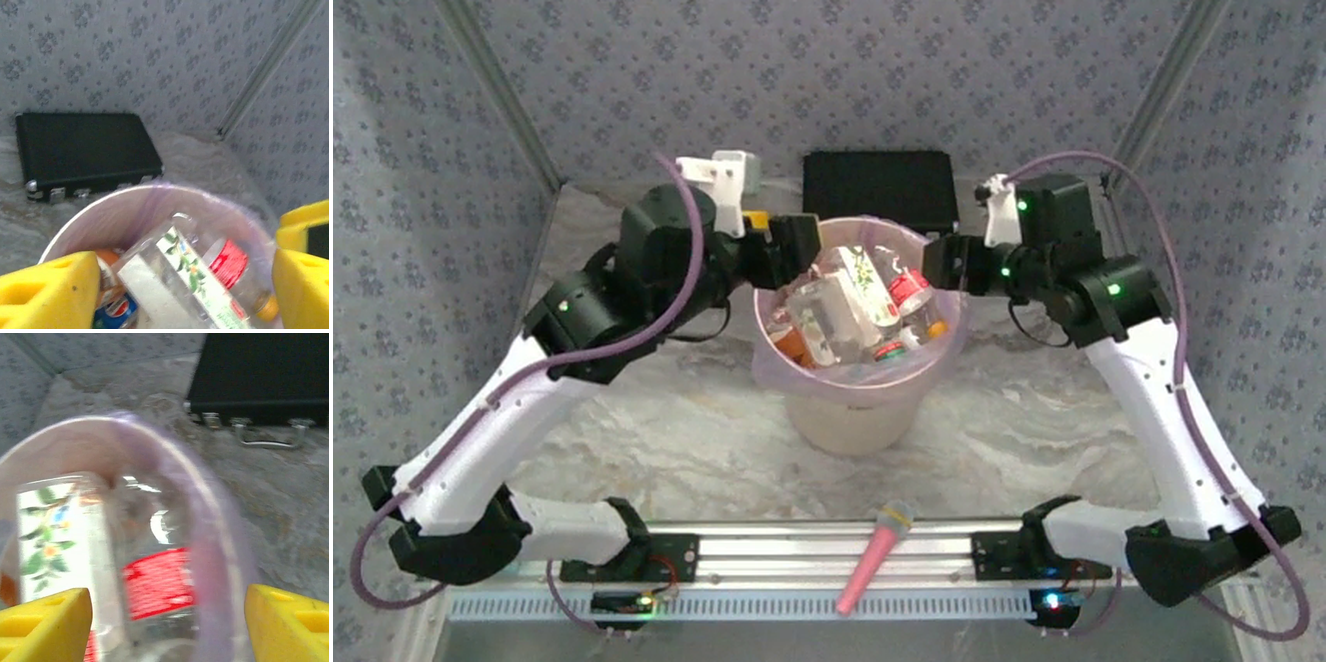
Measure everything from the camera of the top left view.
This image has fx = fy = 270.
To line the gripper up with the red-label bottle seen at <229, 260>, it needs to move 5 centimetres right.
In the wrist camera view, aligning the jaws with the flowered bottle seen at <194, 277> takes a move of 1 centimetre right and 12 centimetres down.
The arm's lateral step to align the jaws with the bin seen at <95, 212> is 9 centimetres left.
